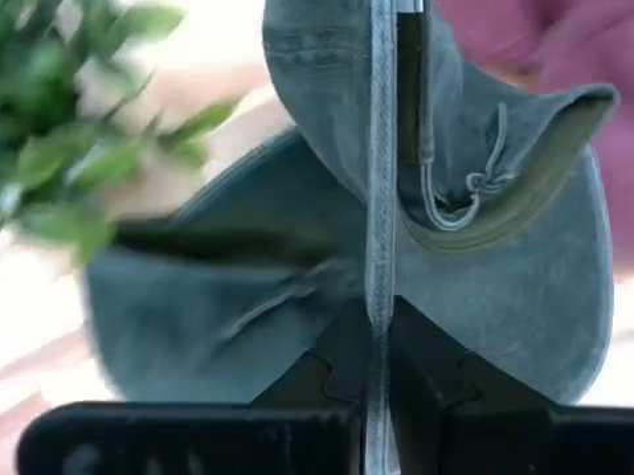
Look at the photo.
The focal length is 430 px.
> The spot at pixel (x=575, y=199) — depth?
17.6 cm, roughly.
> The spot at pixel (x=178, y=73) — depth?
25.7 cm, roughly.
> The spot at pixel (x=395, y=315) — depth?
8.9 cm, roughly.
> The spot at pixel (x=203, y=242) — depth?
22.3 cm, roughly.
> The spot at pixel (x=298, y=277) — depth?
22.8 cm, roughly.
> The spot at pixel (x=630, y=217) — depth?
25.9 cm, roughly.
